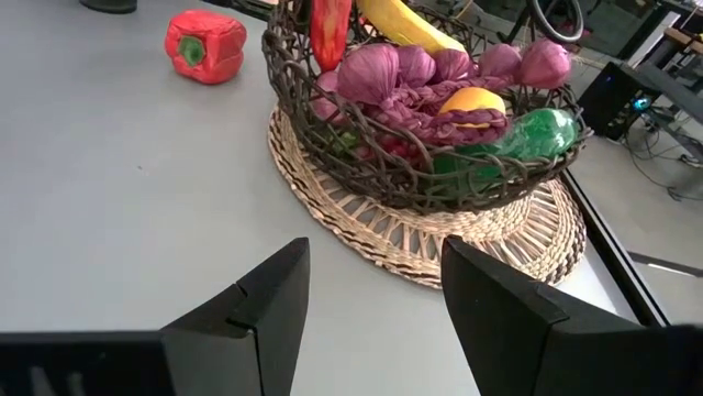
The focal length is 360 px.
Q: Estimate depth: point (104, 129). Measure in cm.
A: Somewhere near 31 centimetres.
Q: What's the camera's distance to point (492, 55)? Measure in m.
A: Estimated at 0.39 metres.
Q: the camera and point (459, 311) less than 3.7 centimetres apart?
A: no
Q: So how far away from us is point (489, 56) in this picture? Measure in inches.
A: Its depth is about 15 inches.
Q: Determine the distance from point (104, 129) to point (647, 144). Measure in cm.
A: Straight line: 357 centimetres.
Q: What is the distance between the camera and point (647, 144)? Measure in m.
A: 2.78 metres from the camera.
